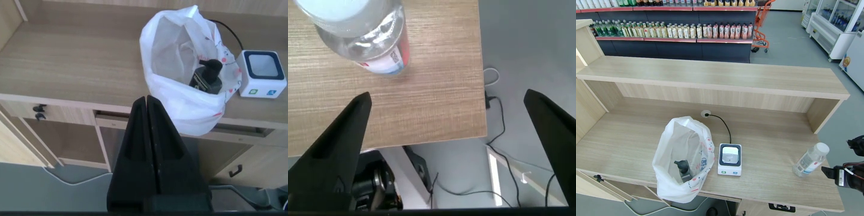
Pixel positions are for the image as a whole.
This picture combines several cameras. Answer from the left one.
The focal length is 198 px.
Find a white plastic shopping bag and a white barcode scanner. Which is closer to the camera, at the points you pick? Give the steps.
White plastic shopping bag: at (175, 103), depth ≈ 42.1 cm
White barcode scanner: at (262, 73), depth ≈ 48.7 cm
Compare the depths: 42.1 < 48.7
Answer: white plastic shopping bag
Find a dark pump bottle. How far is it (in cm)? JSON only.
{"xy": [207, 75], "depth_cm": 41.1}
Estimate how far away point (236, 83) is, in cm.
44.0
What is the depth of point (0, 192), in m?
1.054
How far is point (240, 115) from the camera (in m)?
0.487
